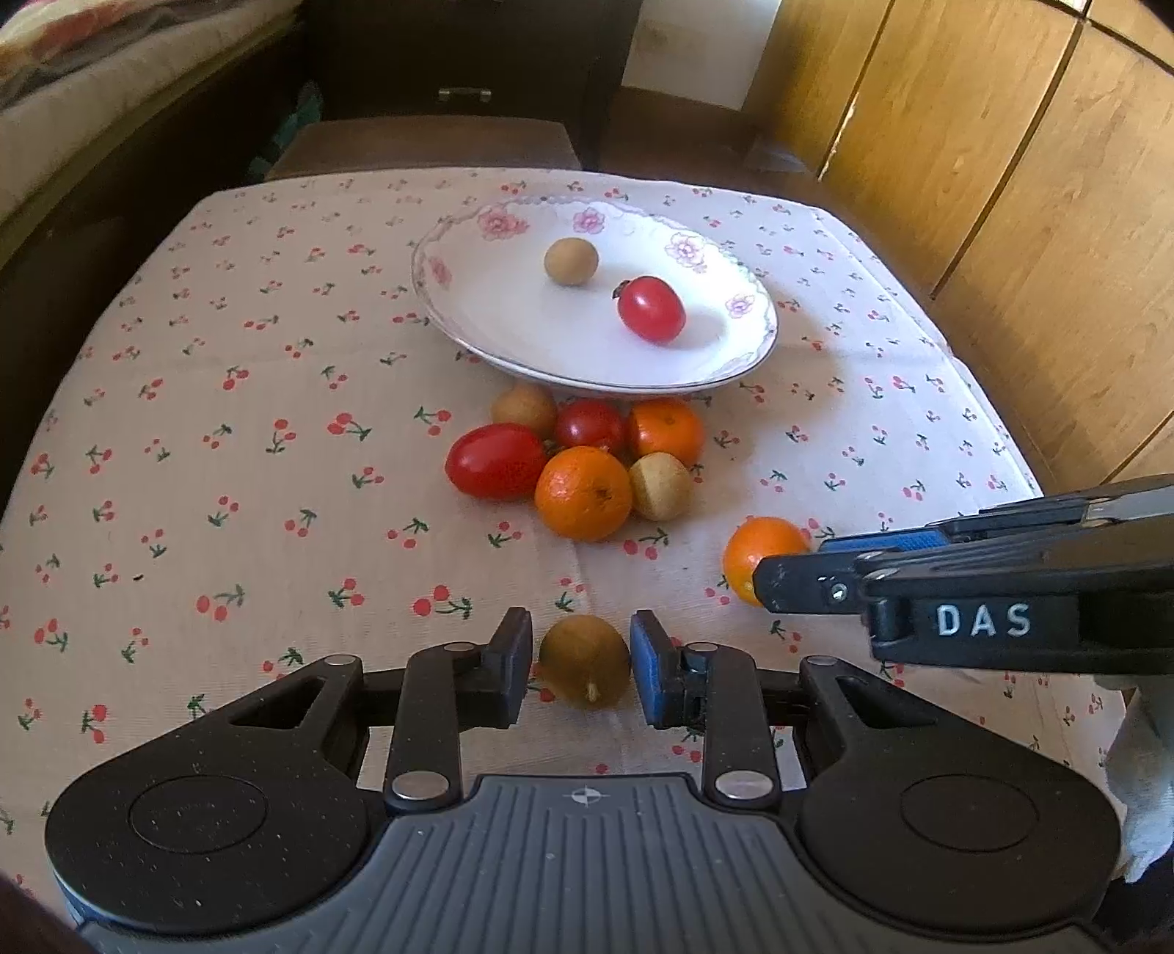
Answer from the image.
Q1. What's the small orange at pixel (585, 488)'s width?
A1. 3 centimetres.

Q2. For the cherry tomato at pixel (499, 461), is its width over 6.6 centimetres?
A2. No.

Q3. From this vantage point, how far off is the brown round fruit at pixel (585, 664)?
A3. 14 centimetres.

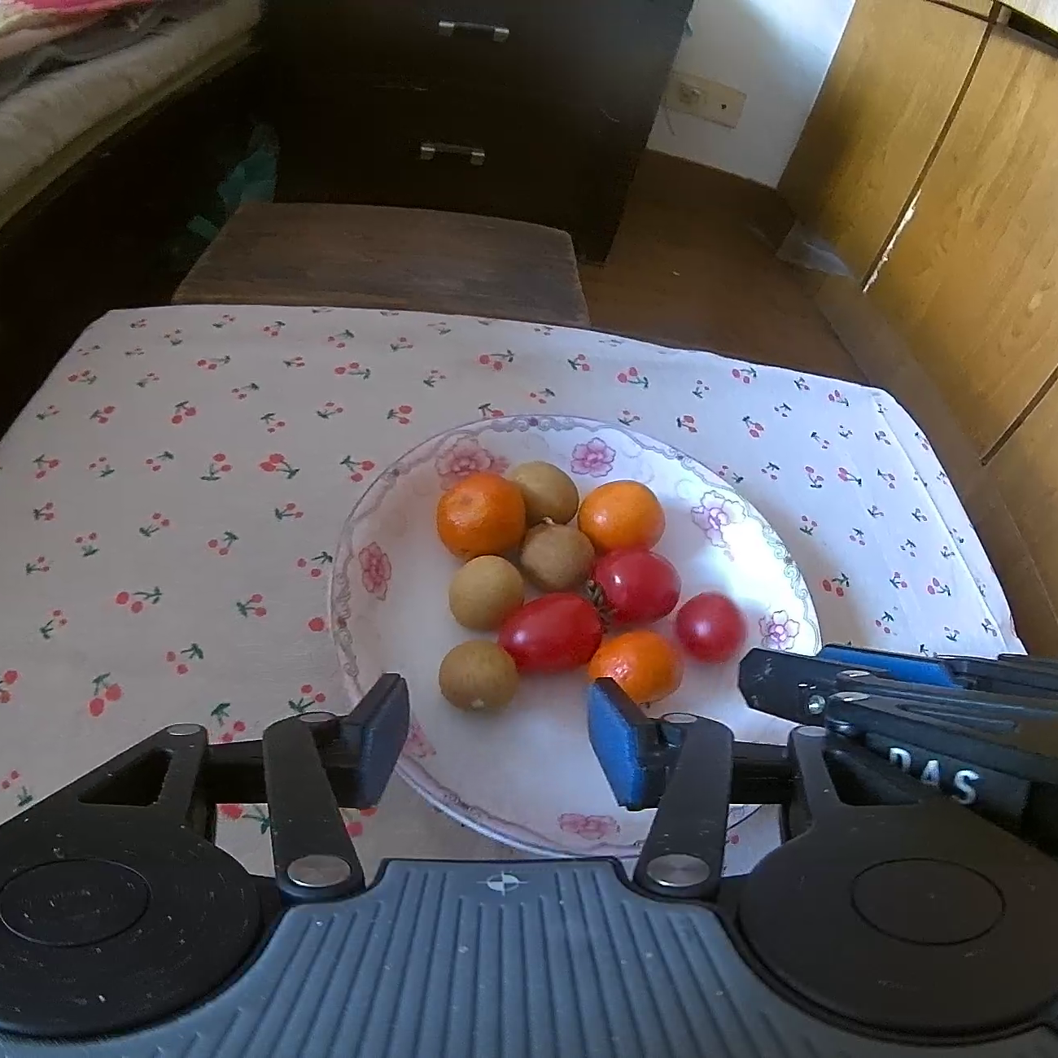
Q4. From this vantage point, how far off is the round brown fruit at pixel (478, 677)?
A4. 19 centimetres.

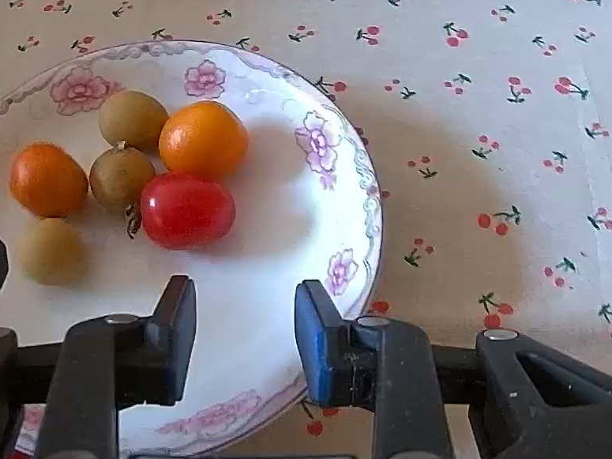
Q5. From this vantage point, how far off is the orange at pixel (203, 139)?
A5. 23 centimetres.

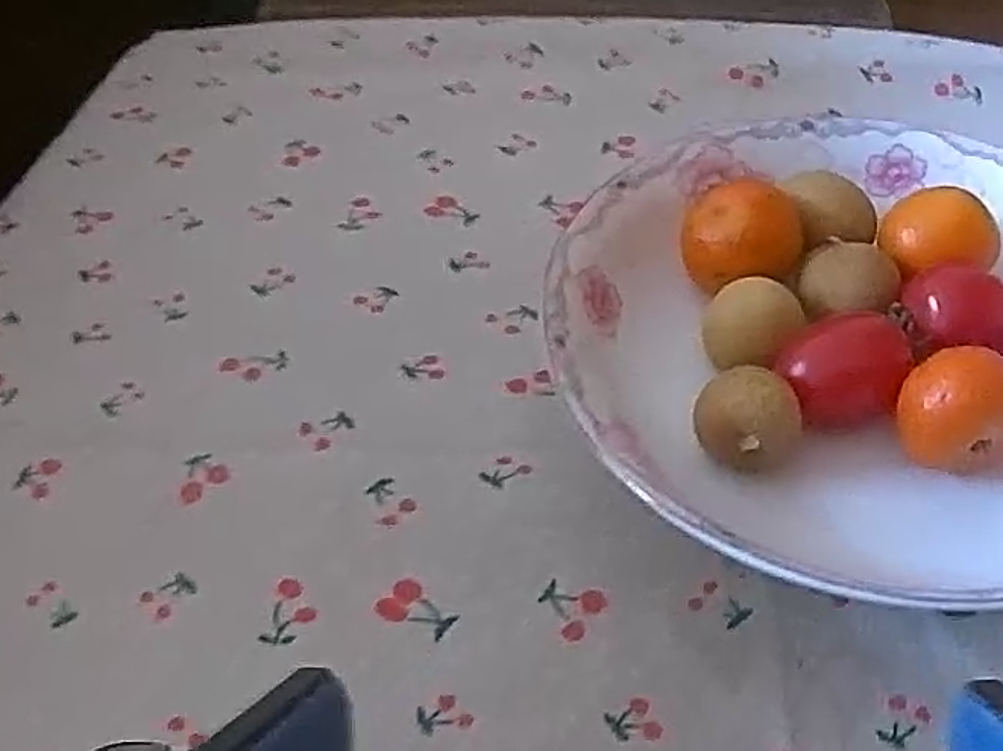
Q6. From this vantage point, how far off is the round brown fruit at pixel (748, 425)?
A6. 27 centimetres.

